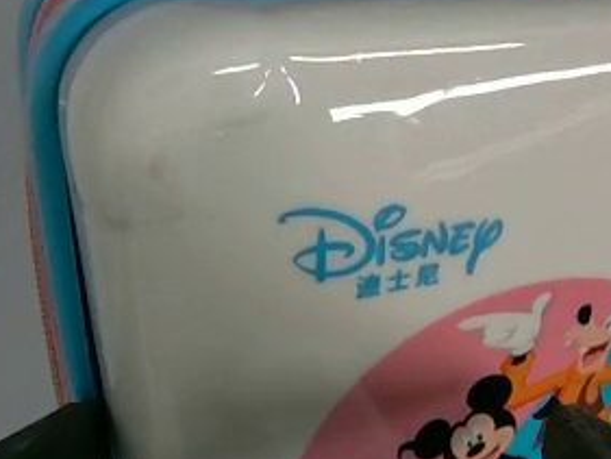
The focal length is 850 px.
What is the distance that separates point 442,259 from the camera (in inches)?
5.60

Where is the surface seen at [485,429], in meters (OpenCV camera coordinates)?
(0.035, 0.039, 0.162)

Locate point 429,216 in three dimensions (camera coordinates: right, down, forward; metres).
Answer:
(0.020, -0.002, 0.138)

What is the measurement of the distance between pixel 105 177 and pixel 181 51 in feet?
0.065

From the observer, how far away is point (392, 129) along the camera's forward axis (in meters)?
0.129

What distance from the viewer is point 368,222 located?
0.134 meters

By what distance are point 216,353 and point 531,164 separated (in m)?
0.060

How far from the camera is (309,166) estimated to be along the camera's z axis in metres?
0.127

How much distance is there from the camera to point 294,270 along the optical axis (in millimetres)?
133

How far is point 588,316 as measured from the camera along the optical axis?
0.160m

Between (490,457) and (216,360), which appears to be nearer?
(216,360)

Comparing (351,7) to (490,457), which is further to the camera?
(490,457)

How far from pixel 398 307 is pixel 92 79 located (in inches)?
2.38

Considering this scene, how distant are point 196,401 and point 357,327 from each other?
0.095 ft

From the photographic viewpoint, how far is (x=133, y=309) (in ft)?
0.417

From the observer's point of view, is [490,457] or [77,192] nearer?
[77,192]

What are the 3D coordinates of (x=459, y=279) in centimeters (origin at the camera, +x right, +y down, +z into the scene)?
(2.7, 0.9, 14.5)

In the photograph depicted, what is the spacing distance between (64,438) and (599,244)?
0.098 m

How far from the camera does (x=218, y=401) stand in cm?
13.8

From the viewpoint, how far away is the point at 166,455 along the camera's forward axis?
0.138 m

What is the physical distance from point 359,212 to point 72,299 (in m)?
0.047
